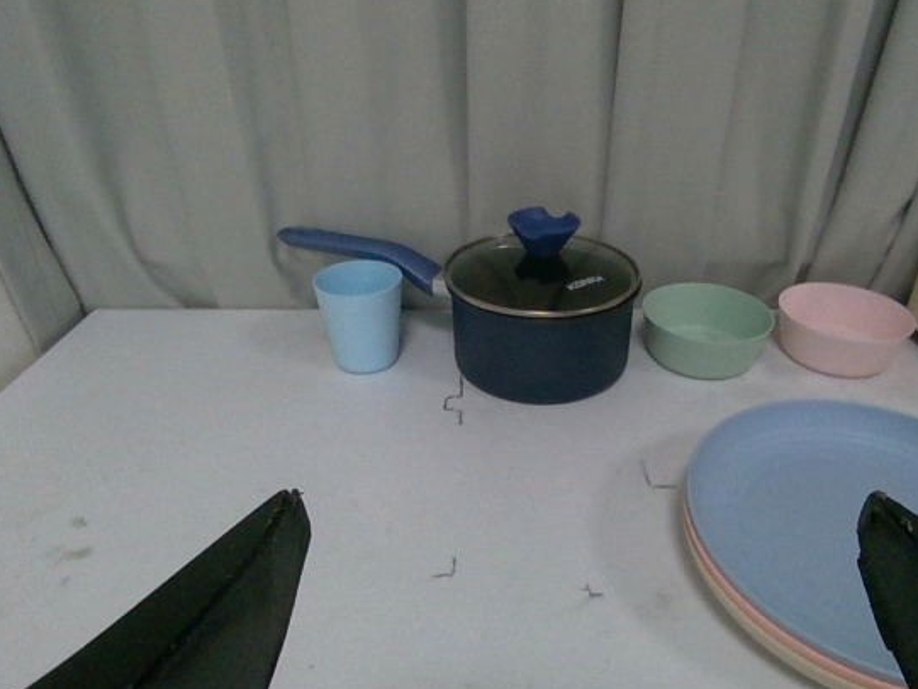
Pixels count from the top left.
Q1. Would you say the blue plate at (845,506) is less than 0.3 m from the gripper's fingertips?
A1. no

